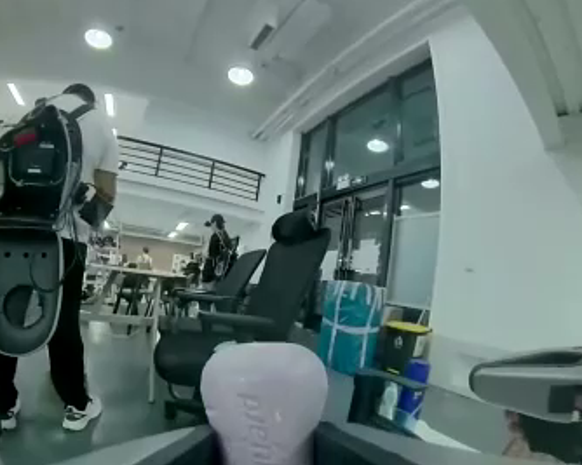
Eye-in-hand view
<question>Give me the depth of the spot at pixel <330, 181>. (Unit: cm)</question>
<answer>Approx. 496.9 cm.</answer>
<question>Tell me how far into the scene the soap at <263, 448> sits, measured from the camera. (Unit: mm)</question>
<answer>Approx. 67 mm.</answer>
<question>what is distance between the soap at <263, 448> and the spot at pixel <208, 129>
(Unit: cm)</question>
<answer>Approx. 635.0 cm.</answer>
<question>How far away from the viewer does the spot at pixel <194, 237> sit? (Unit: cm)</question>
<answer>Approx. 610.4 cm.</answer>
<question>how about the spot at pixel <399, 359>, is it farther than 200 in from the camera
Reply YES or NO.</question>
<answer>NO.</answer>
